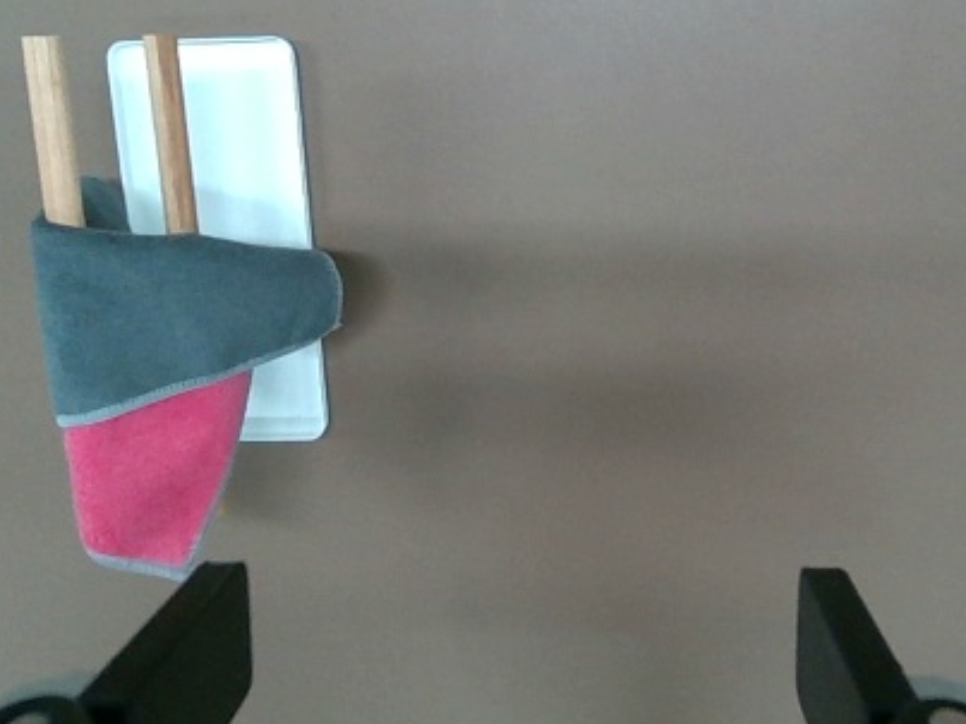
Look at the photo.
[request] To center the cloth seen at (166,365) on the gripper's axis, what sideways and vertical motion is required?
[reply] Left: 18.9 centimetres and down: 2.4 centimetres
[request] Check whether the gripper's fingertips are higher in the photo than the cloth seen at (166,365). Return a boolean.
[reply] False
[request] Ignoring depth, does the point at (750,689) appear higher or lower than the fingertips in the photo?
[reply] Lower
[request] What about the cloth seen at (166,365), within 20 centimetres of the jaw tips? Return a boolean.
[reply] False
